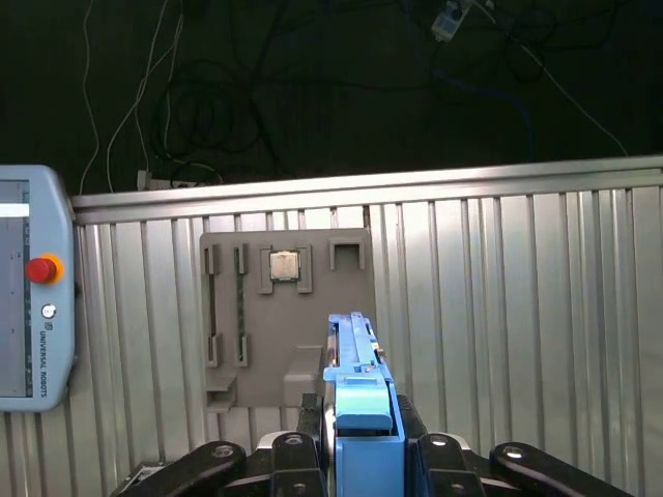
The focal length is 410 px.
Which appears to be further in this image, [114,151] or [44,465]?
[114,151]

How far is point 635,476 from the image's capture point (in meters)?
0.504

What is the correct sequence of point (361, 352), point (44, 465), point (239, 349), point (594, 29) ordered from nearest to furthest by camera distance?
point (361, 352) → point (239, 349) → point (44, 465) → point (594, 29)

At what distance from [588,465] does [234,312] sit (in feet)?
1.573

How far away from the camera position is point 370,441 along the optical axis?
0.386ft

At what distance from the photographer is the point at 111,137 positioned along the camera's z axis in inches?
53.80

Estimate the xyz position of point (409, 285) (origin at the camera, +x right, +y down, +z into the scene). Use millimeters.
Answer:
(96, 39, 505)

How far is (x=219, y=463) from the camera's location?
99 mm

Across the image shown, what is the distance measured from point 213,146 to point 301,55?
414 millimetres

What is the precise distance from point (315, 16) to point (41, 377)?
1.277 metres

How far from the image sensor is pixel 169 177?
135.6cm

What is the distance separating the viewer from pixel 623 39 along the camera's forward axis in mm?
1304

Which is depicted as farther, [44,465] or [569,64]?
[569,64]

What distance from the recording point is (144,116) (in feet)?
4.459

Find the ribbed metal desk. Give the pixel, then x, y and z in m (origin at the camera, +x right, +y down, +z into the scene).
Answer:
[518,310], at (0.230, 0.069, 0.502)

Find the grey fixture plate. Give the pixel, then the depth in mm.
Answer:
[286,342], 503 mm

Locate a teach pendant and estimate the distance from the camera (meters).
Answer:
[30,301], 0.483 meters

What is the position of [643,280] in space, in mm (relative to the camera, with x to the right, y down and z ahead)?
(384, 32, 498)

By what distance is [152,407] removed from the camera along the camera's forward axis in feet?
1.703

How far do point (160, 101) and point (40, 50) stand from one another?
456 millimetres

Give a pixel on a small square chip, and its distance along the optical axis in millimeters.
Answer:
(286,265), 488 millimeters
